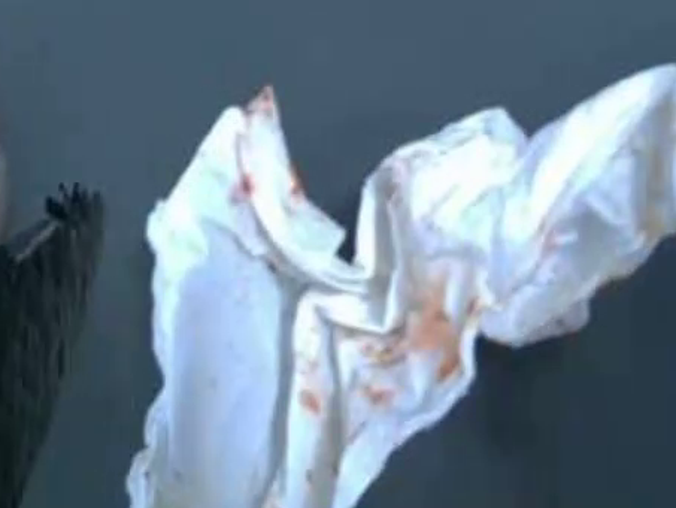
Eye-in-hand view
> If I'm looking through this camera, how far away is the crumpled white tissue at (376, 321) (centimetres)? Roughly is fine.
14
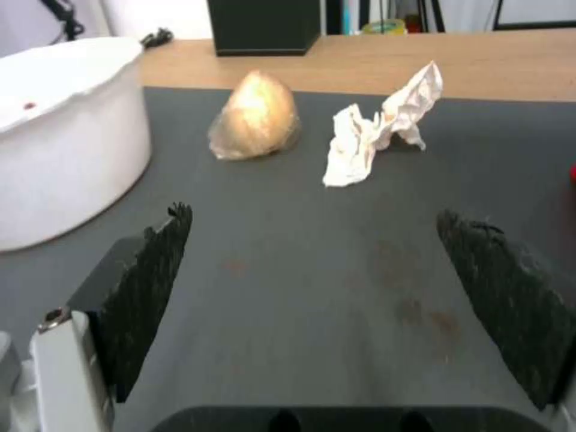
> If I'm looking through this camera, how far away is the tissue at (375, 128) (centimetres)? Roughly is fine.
29
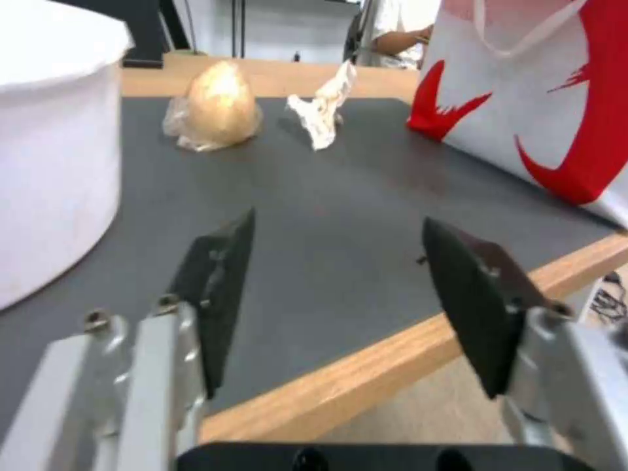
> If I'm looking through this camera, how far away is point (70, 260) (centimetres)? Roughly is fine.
18
